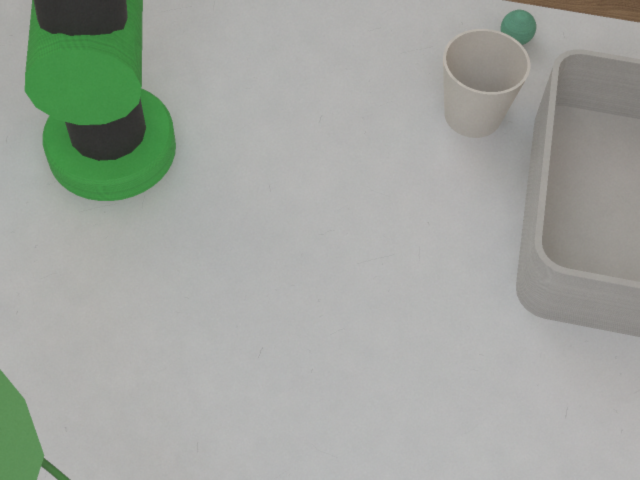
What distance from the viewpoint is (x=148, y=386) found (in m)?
0.884

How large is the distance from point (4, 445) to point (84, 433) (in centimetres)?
41.5

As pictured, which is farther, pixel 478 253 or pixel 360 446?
pixel 478 253

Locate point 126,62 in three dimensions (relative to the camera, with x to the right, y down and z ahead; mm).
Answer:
(-166, -152, 838)

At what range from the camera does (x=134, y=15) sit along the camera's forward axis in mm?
877

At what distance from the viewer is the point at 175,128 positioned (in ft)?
3.413

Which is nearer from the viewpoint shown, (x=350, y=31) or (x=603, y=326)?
(x=603, y=326)

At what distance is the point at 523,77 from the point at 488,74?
0.069 meters

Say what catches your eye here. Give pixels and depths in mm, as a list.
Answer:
- ball (519,26): 1086 mm

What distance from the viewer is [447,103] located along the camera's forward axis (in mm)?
1024

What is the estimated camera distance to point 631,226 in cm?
98.7

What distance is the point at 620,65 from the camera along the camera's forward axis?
1.002 metres

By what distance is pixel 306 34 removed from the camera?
44.01 inches

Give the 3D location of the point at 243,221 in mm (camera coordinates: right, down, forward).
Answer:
(-77, -19, 981)

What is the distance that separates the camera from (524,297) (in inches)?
36.55

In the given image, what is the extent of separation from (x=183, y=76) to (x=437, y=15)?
1.002ft

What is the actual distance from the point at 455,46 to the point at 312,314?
320 mm

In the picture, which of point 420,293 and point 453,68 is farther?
point 453,68
